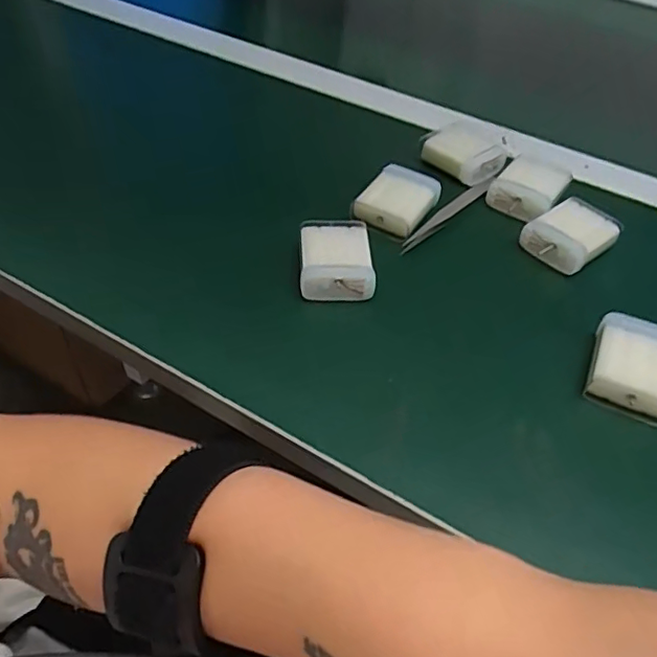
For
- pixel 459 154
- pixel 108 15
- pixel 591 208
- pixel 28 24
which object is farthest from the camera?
pixel 28 24

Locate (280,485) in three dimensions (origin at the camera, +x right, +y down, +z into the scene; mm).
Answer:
(-15, 50, 185)

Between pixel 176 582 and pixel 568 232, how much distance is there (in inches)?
12.03

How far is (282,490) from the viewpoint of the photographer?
0.183 meters

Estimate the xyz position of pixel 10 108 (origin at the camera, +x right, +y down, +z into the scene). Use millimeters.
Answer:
(-414, -287, 764)

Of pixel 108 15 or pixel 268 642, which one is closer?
pixel 268 642

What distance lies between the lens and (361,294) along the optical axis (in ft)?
1.097

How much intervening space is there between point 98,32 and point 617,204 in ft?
1.731

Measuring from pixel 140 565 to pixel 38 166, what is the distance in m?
0.853

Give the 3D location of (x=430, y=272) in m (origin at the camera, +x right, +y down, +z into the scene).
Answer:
(0.069, -0.038, 0.399)

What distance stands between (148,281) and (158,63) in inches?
19.48

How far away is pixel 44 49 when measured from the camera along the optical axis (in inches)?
26.27

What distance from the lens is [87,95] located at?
2.342 feet

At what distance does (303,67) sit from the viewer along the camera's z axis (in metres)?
0.523

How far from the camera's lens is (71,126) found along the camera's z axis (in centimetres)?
78.2

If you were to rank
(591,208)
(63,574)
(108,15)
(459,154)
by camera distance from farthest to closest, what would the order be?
(108,15), (459,154), (591,208), (63,574)

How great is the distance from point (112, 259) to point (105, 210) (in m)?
0.111

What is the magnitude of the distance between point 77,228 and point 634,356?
0.908m

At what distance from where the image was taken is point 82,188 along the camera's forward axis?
887mm

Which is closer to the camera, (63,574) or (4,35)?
(63,574)

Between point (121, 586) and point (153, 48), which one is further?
point (153, 48)

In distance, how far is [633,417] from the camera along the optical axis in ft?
0.959

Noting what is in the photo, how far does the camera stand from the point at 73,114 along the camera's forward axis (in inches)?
29.89
